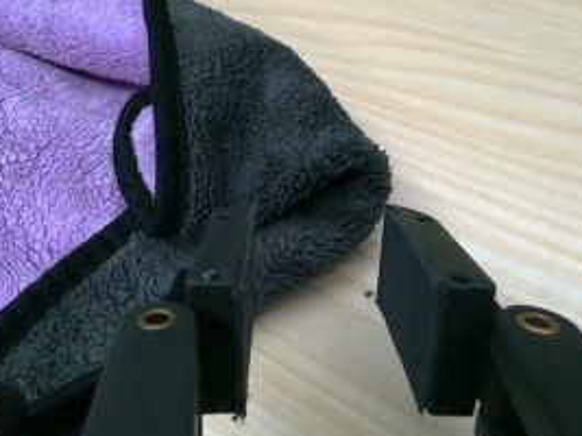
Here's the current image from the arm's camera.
> Relative to the camera, is the point at (345, 195) nearer than the point at (112, 201)?
Yes.
> Which one is less deep in the scene, the point at (559, 27) or the point at (188, 70)?
The point at (188, 70).
> Determine the distance from the point at (559, 27) to the point at (345, 195). Roughly is fine.
Around 13 cm.
> Checking: how far is the point at (402, 371) from my camera right now? Roughly is fine.
Around 14 cm.
